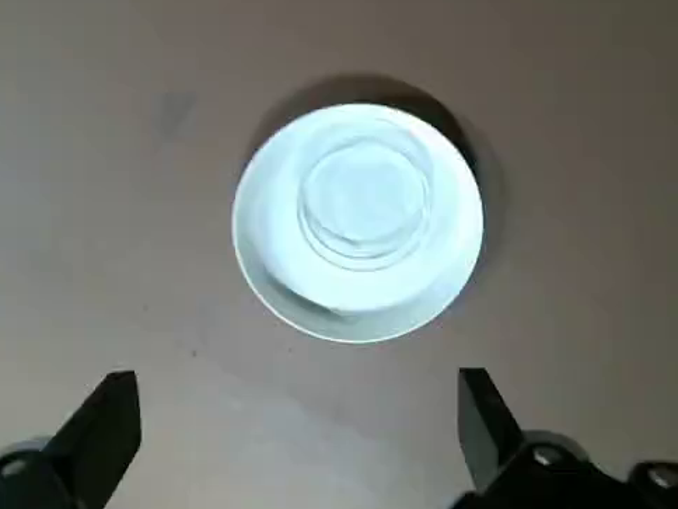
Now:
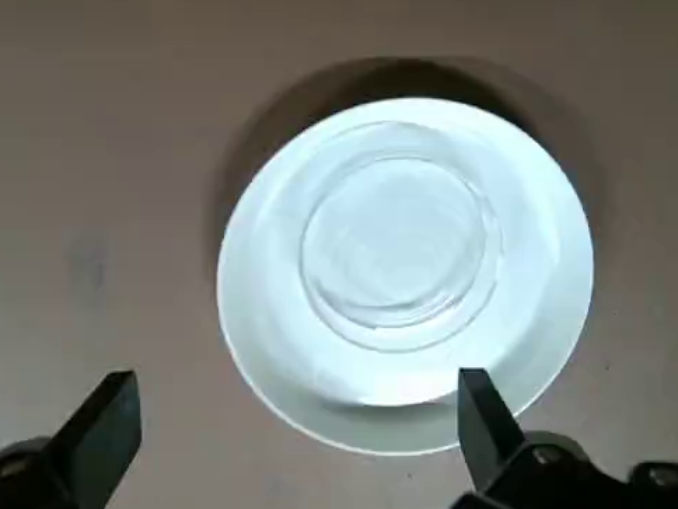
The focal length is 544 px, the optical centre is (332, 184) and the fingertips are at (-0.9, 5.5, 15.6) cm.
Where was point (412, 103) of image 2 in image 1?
[412, 119]
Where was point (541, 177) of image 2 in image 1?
[467, 199]
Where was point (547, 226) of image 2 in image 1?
[458, 232]
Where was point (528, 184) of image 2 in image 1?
[460, 200]
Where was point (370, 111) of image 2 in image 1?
[386, 112]
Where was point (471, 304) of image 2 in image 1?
[390, 259]
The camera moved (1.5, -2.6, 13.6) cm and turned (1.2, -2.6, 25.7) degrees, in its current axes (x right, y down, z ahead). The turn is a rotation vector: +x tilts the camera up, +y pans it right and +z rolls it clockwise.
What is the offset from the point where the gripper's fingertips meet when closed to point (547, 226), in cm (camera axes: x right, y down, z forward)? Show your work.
In image 1: (458, 232)
Lens distortion: small
Without the rotation = (458, 232) rotated by (-1.2, 2.6, -25.7) degrees = (495, 178)
Disparity in x = 495 - 547 = -52 px
Pixels from centre = 495 - 332 = 163 px
Depth = (focal length * move right - pixels from centre * move ahead) / disparity = (544 * 1.5 - 163 * 13.6) / (-52) = (816 - 2216.8) / (-52) = -1400.8 / (-52) = 26.9 cm
Right of the camera = (x - centre x) * depth / focal length = (547 - 332) * 26.9 / 544 = 10.6 cm
Down from the camera = (y - centre y) * depth / focal length = (226 - 184) * 26.9 / 544 = 2.1 cm
Offset = (right, down, depth) - fingertips = (10.6, 2.1, 26.9) - (-0.9, 5.5, 15.6) = (11.5, -3.4, 11.3) cm
Would the fingertips close on that exact spot? no
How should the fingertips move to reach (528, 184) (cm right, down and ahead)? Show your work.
In image 1: (460, 200)
Lens distortion: small
Without the rotation = (460, 200) rotated by (-1.2, 2.6, -25.7) degrees = (482, 148)
Disparity in x = 482 - 528 = -46 px
Pixels from centre = 482 - 332 = 150 px
Depth = (focal length * move right - pixels from centre * move ahead) / disparity = (544 * 1.5 - 150 * 13.6) / (-46) = (816 - 2040) / (-46) = -1224 / (-46) = 26.6 cm
Right of the camera = (x - centre x) * depth / focal length = (528 - 332) * 26.6 / 544 = 9.6 cm
Down from the camera = (y - centre y) * depth / focal length = (184 - 184) * 26.6 / 544 = 0.0 cm
Offset = (right, down, depth) - fingertips = (9.6, 0.0, 26.6) - (-0.9, 5.5, 15.6) = (10.5, -5.5, 11.0) cm
Would the fingertips close on that exact spot? no
